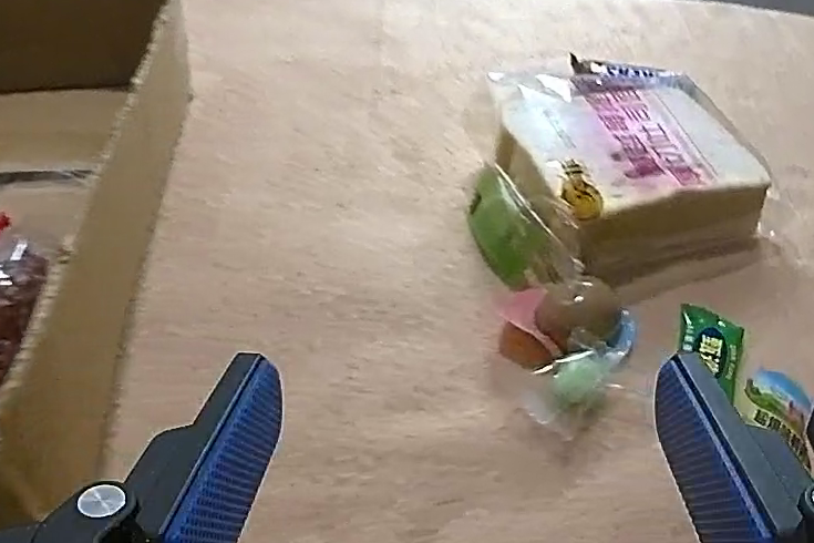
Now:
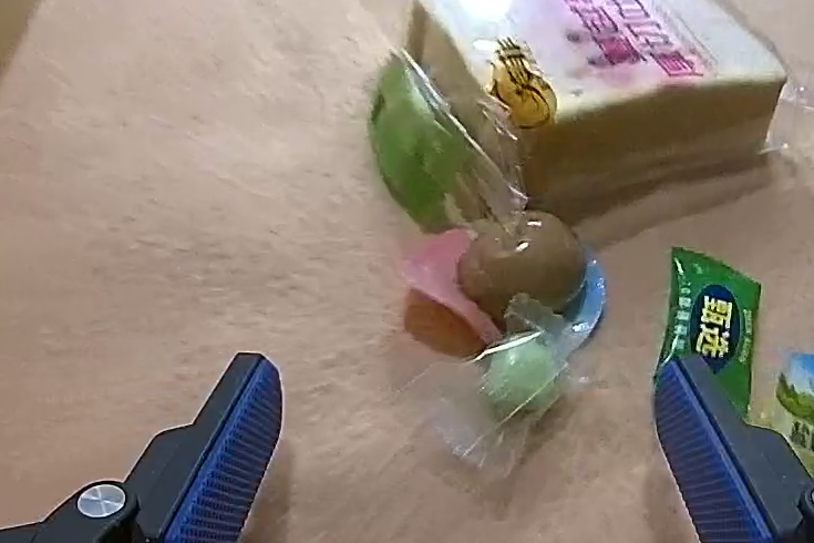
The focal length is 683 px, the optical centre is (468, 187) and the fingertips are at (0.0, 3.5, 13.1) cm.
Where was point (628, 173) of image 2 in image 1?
[652, 253]
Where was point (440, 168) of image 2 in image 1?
[523, 247]
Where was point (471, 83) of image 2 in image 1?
[546, 189]
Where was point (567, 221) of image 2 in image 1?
[610, 284]
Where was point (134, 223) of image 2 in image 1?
[304, 277]
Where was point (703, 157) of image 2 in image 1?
[707, 242]
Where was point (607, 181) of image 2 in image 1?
[637, 258]
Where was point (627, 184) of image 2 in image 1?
[651, 260]
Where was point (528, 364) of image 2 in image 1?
[583, 371]
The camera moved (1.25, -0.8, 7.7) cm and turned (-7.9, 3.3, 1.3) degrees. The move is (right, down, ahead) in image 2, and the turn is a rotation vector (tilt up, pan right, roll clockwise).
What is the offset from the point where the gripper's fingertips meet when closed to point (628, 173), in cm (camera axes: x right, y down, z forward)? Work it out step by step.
In image 1: (652, 253)
Lens distortion: too large to triangulate
Depth by eye ~ 17.8 cm
Right of the camera = (x - centre x) * depth / focal length = (628 - 468) * 17.8 / 683 = 4.2 cm
Down from the camera = (y - centre y) * depth / focal length = (173 - 187) * 17.8 / 683 = -0.4 cm
Offset = (right, down, depth) - fingertips = (4.2, -0.4, 17.8) - (0.0, 3.5, 13.1) = (4.2, -3.9, 4.7) cm
Would the fingertips close on that exact spot? no
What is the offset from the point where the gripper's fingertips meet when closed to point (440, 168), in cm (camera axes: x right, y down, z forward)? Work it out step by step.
In image 1: (523, 247)
Lens distortion: small
With the camera's turn undone = (523, 247) rotated by (7.9, -3.3, -1.3) degrees = (484, 152)
Disparity in x = 484 - 440 = 44 px
Pixels from centre = 484 - 468 = 16 px
Depth = (focal length * move right - pixels from centre * move ahead) / disparity = (683 * 1.25 - 16 * 7.7) / 44 = (853.75 - 123.2) / 44 = 730.55 / 44 = 16.6 cm
Right of the camera = (x - centre x) * depth / focal length = (440 - 468) * 16.6 / 683 = -0.7 cm
Down from the camera = (y - centre y) * depth / focal length = (168 - 187) * 16.6 / 683 = -0.5 cm
Offset = (right, down, depth) - fingertips = (-0.7, -0.5, 16.6) - (0.0, 3.5, 13.1) = (-0.7, -4.0, 3.5) cm
Would the fingertips close on that exact spot? no
